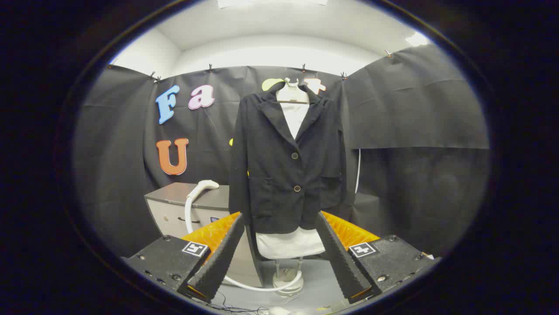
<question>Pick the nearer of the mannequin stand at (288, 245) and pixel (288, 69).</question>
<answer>the mannequin stand at (288, 245)</answer>
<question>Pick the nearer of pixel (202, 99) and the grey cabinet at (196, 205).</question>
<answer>the grey cabinet at (196, 205)</answer>
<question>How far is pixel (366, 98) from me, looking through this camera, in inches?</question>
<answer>about 32.3 inches</answer>
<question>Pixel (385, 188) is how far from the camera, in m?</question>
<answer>about 0.783 meters</answer>
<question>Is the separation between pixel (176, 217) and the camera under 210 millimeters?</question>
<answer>nope</answer>
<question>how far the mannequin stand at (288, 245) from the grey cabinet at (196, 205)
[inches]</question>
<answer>about 16.0 inches</answer>
